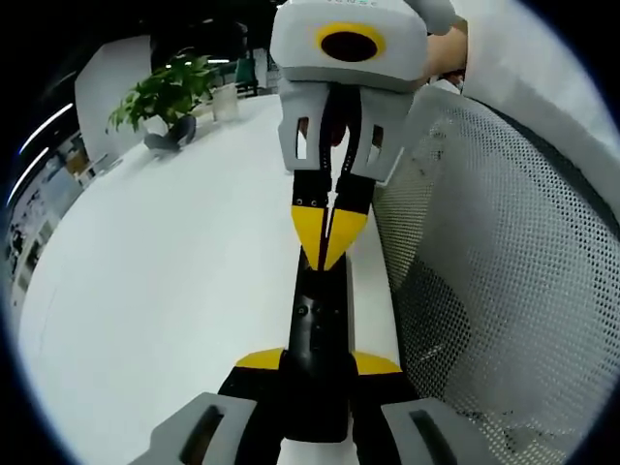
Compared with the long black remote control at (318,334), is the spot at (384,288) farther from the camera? Yes
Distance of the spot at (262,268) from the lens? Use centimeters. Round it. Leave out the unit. 18
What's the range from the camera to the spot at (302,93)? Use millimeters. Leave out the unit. 104
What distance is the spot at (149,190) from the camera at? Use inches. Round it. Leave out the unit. 11
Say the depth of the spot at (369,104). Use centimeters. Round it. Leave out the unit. 10
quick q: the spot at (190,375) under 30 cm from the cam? Yes
